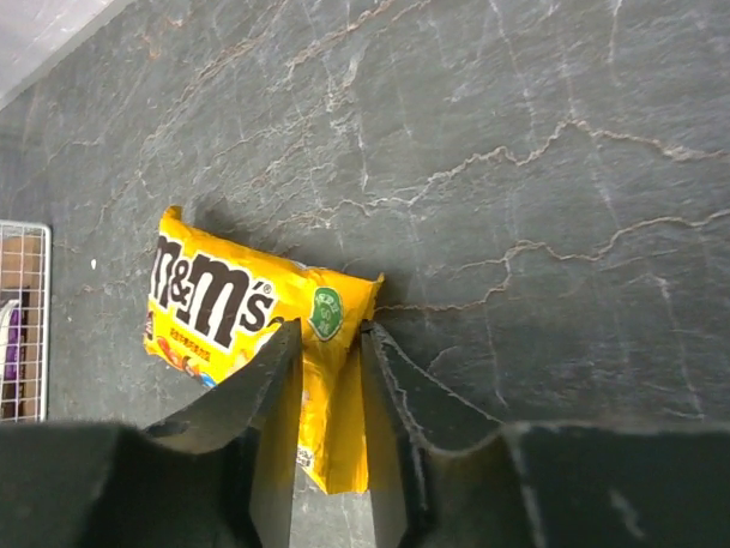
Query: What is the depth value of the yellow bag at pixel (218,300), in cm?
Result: 17.0
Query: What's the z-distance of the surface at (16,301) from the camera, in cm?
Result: 35.9
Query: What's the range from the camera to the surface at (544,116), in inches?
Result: 4.8
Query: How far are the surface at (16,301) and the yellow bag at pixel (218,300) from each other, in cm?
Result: 27.8
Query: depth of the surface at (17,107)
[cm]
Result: 44.8
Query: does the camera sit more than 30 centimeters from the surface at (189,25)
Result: no
